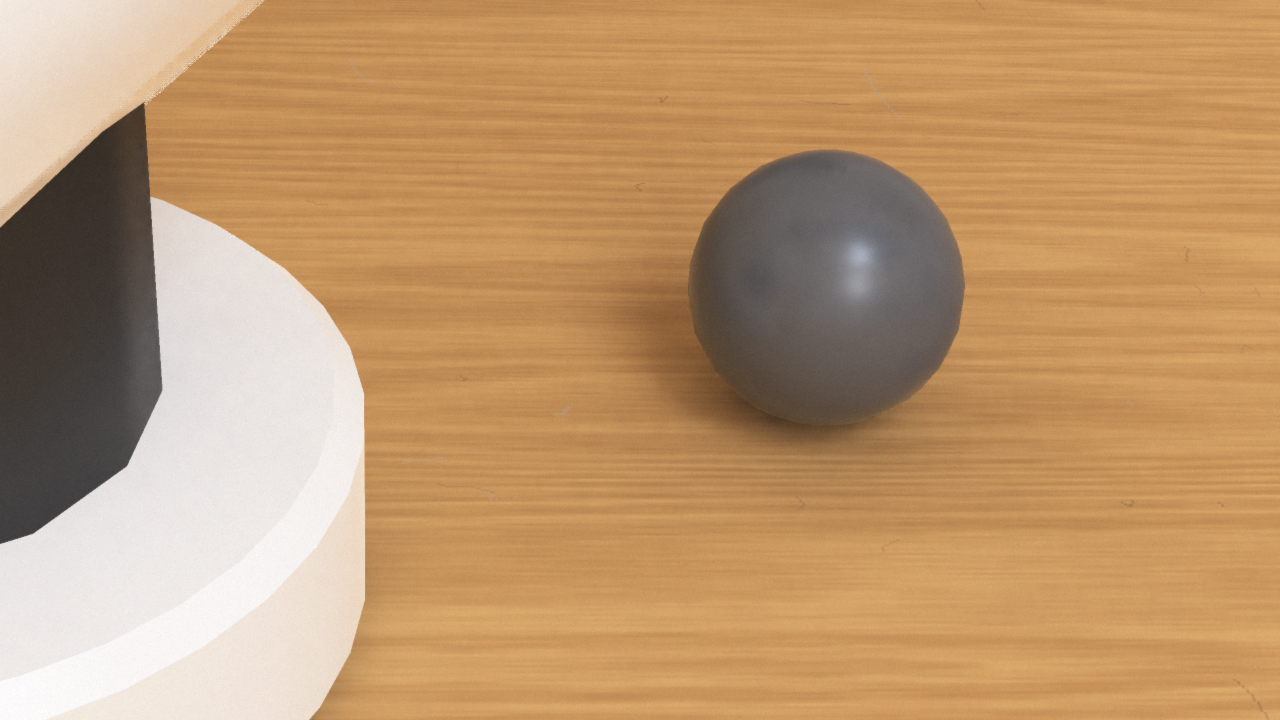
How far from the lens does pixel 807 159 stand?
37.9cm

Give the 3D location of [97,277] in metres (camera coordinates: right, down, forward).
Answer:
(-0.065, -0.010, 0.299)

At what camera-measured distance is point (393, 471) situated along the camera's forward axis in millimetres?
378

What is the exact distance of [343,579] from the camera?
0.33 metres

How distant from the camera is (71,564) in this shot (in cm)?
30.1

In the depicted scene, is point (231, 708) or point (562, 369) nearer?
point (231, 708)

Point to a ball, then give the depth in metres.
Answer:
(826, 287), 0.366 metres

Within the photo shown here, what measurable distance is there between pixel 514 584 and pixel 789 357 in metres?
0.05

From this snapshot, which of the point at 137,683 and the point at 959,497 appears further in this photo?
the point at 959,497

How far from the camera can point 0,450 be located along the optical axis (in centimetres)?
29.7

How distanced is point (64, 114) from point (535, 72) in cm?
22.7

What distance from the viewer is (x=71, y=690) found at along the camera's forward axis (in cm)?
28.7

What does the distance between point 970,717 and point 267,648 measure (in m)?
0.10

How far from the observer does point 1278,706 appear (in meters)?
0.34

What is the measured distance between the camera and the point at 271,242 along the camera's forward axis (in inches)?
16.91

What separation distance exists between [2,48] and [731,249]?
0.15 meters

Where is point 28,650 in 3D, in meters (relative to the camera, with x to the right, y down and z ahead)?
(-0.071, 0.034, 0.288)

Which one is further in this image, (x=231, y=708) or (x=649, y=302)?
(x=649, y=302)
